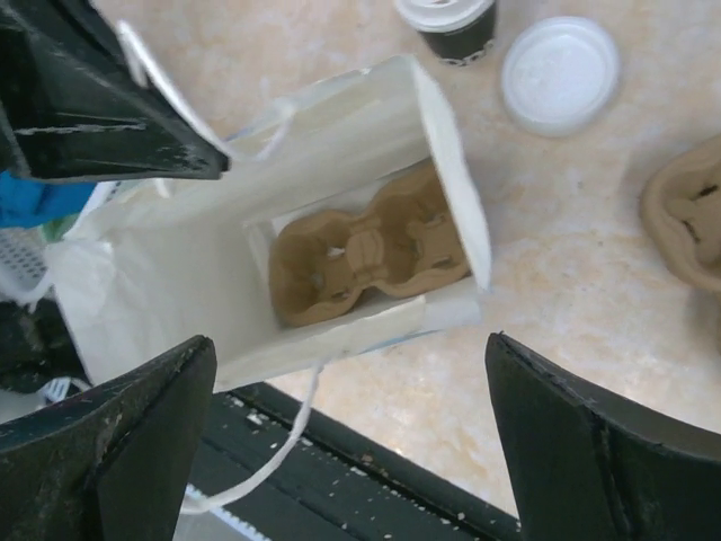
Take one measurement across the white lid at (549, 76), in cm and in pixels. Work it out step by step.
True size ~ 9.3 cm
Edges: (501, 76), (617, 76)
Size in the image = 617 - 501 = 116 px
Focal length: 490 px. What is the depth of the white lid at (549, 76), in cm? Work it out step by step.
Distance = focal length * true size / size in the image = 490 * 9.3 / 116 = 39.3 cm
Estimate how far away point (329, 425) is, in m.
0.511
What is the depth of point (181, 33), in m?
0.603
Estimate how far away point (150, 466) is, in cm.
10.2
